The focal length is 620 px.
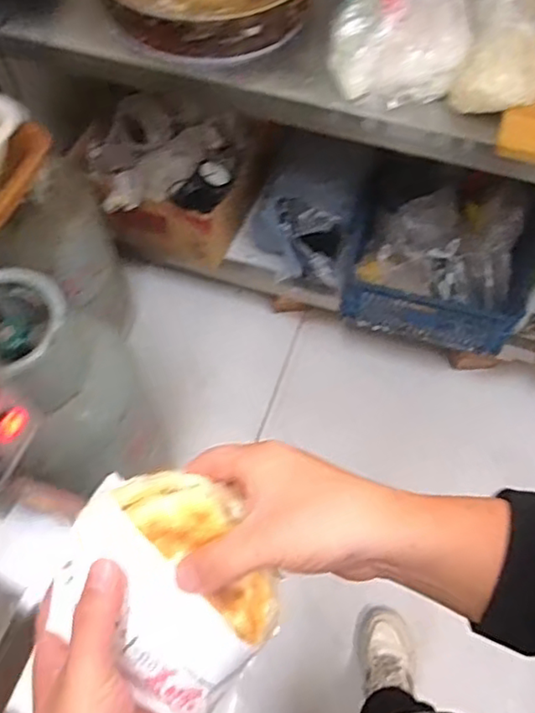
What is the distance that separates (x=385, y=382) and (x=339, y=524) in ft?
4.484

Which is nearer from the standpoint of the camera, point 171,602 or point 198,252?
point 171,602

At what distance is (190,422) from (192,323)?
0.268 meters

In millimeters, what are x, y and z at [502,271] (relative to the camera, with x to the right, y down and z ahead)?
(542, -196, 1416)

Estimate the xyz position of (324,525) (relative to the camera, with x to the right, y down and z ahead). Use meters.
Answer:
(0.031, 0.090, 0.331)

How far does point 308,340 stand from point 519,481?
65.7 centimetres

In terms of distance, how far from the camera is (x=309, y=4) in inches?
37.33

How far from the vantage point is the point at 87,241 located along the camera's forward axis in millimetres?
1306

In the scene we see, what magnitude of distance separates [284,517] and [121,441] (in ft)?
2.619

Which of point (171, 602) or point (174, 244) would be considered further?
point (174, 244)

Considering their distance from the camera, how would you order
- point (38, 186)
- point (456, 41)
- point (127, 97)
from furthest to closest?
point (127, 97) > point (38, 186) > point (456, 41)

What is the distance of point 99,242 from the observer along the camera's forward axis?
4.421 feet

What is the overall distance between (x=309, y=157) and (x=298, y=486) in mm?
1089

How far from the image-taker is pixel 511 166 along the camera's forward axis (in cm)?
95.8

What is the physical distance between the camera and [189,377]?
1686 millimetres

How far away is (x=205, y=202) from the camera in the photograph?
55.39 inches

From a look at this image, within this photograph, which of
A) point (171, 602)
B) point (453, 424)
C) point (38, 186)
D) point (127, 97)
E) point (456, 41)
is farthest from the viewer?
point (453, 424)

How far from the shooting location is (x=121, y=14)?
978mm

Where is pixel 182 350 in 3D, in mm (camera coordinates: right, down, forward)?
(-229, -17, 1676)

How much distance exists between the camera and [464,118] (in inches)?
37.12

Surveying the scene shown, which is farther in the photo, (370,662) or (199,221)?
(199,221)

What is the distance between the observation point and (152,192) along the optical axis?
1.430 m

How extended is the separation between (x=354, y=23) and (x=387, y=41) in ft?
0.203
